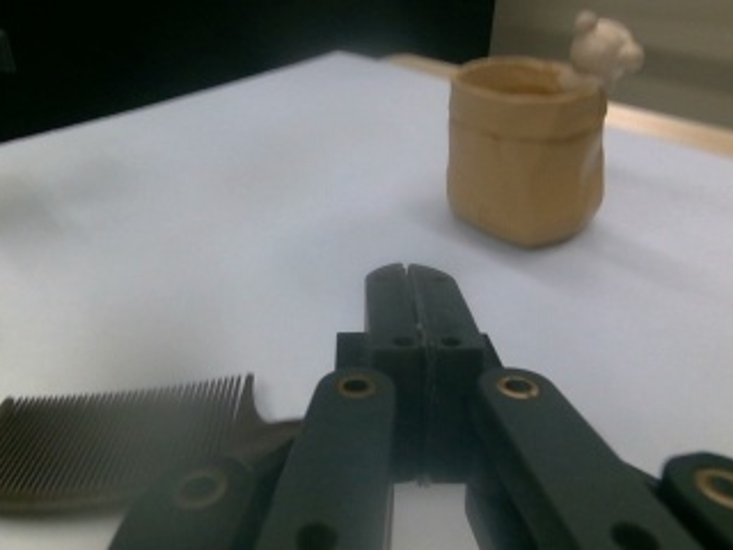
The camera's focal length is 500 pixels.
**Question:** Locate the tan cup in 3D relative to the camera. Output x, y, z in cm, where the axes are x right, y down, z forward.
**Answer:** (7.9, -4.8, 23.7)

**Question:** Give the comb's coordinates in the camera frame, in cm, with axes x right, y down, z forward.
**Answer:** (-10.7, 6.5, 18.0)

